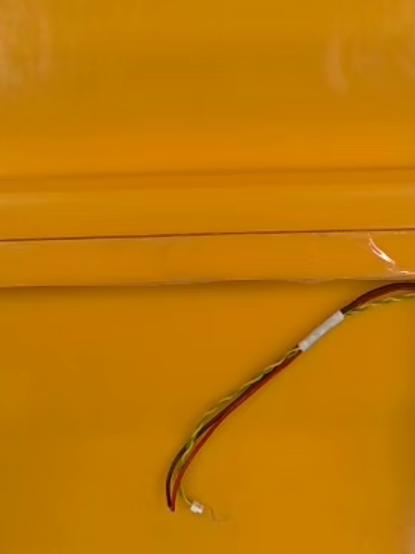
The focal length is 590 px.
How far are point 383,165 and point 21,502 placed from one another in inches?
9.05

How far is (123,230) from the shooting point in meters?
0.192

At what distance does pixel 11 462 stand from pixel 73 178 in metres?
0.138

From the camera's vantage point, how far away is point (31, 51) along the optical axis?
24.3 centimetres

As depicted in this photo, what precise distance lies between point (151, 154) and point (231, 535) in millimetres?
186

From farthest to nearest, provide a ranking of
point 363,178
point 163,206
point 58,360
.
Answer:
point 58,360 → point 363,178 → point 163,206

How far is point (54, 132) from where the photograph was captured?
24.9 cm

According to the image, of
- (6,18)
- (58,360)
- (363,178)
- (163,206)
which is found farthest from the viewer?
(58,360)

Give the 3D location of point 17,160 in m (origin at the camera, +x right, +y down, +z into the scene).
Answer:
(-0.080, -0.049, 0.250)

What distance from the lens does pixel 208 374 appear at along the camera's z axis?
10.52 inches

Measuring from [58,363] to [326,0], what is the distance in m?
0.191

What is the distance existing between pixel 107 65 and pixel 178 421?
158mm

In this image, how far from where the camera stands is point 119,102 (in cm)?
24.7

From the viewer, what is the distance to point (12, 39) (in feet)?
0.796

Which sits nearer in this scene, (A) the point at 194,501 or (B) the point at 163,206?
(B) the point at 163,206

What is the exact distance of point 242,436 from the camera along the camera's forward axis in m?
0.273

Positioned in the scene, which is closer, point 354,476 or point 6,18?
point 6,18

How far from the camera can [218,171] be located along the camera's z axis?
0.252 metres

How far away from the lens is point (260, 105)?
24.8 cm

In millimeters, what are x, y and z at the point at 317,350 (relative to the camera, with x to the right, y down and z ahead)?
(50, 34, 266)

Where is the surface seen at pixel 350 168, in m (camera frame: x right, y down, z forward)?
(0.060, -0.046, 0.252)

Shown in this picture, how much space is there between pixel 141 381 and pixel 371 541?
142 millimetres
